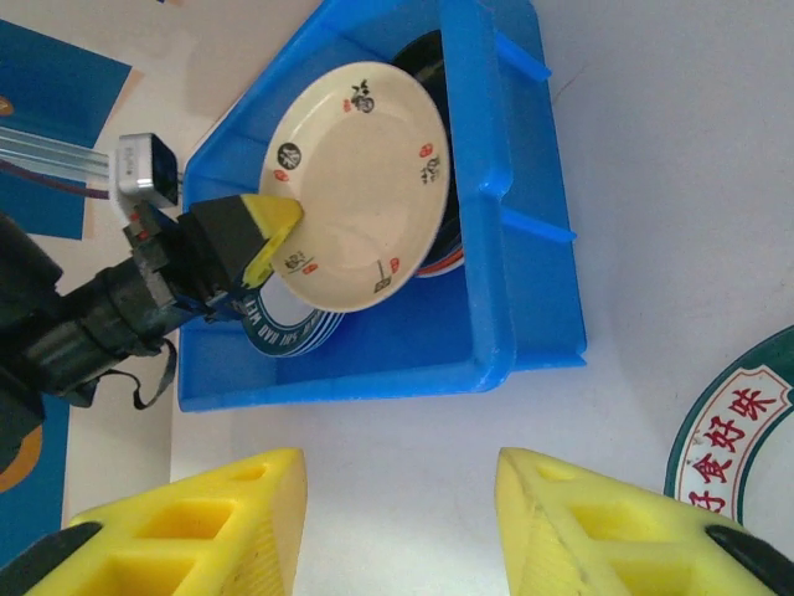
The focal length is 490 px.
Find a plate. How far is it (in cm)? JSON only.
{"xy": [360, 149], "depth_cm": 31.2}
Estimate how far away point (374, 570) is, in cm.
36.2
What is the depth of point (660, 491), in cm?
21.8
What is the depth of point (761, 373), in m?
0.182
